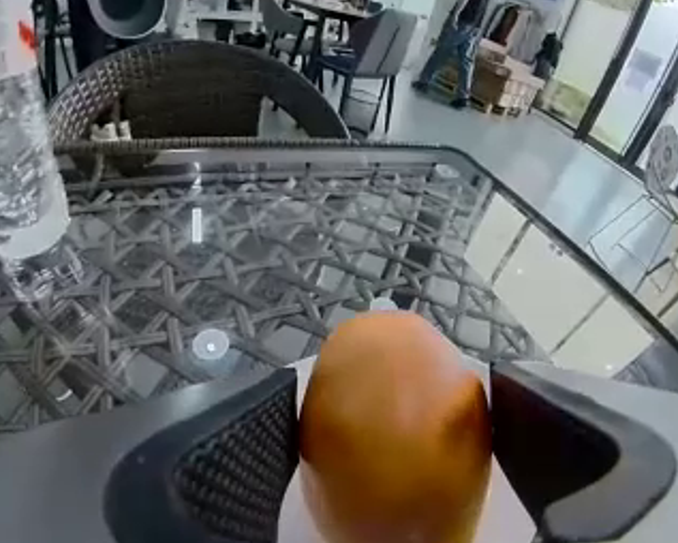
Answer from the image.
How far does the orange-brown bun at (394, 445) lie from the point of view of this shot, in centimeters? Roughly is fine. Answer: 9 centimeters
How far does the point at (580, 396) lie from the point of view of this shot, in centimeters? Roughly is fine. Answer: 7 centimeters
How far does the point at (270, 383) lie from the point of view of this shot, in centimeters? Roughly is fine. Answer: 10 centimeters
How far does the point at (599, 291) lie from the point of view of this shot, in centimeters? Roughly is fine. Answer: 26 centimeters
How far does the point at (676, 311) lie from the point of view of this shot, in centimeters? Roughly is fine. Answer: 116 centimeters
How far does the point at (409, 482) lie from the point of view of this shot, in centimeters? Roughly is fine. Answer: 9 centimeters
